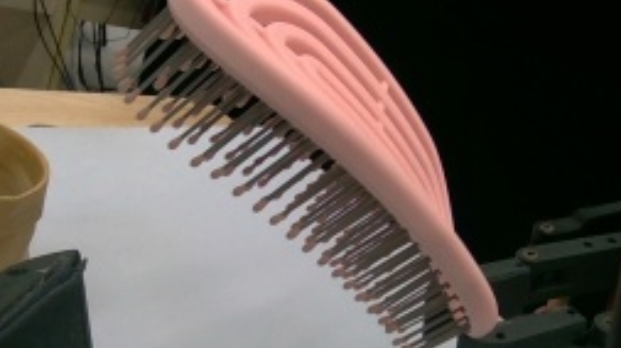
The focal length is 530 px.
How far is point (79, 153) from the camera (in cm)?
40.0
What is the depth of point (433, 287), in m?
0.130
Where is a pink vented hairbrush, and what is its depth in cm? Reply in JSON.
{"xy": [254, 57], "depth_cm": 9.7}
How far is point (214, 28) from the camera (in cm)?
9.8
